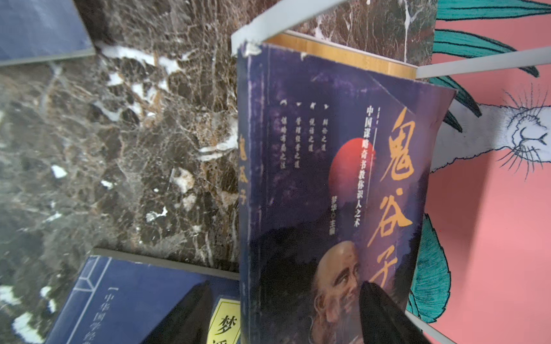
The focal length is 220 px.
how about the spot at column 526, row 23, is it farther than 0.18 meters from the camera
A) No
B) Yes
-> B) Yes
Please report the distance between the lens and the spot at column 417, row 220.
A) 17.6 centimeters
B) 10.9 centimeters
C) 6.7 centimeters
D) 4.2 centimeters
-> A) 17.6 centimeters
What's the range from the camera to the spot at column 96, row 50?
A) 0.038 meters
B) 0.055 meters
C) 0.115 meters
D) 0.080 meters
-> C) 0.115 meters
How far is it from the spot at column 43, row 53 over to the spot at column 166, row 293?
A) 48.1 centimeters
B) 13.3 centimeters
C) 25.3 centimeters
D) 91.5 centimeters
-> B) 13.3 centimeters
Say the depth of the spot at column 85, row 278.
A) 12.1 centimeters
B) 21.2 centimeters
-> A) 12.1 centimeters
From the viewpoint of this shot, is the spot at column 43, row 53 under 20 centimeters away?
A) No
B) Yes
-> B) Yes
